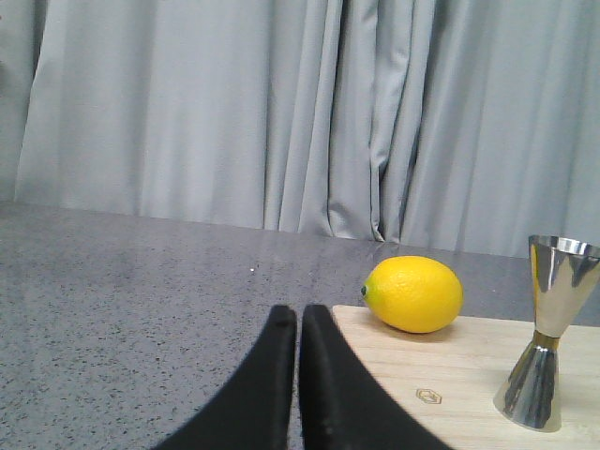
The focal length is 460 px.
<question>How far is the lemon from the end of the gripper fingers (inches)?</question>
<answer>10.9 in</answer>
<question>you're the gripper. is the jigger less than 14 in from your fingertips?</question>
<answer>Yes</answer>
